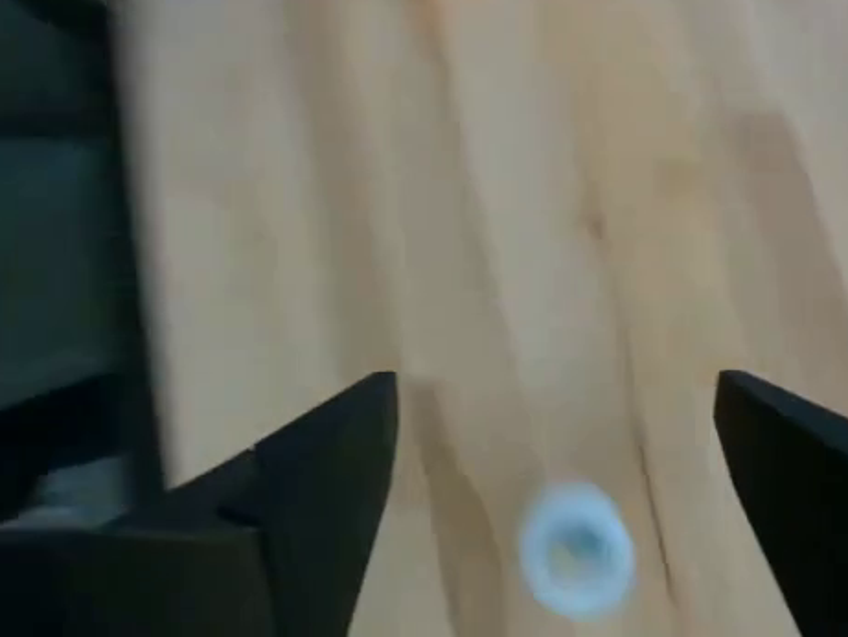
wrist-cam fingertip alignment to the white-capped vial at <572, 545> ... 0.01 m to the right, 0.11 m down.
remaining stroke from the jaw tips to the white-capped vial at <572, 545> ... 0.08 m.
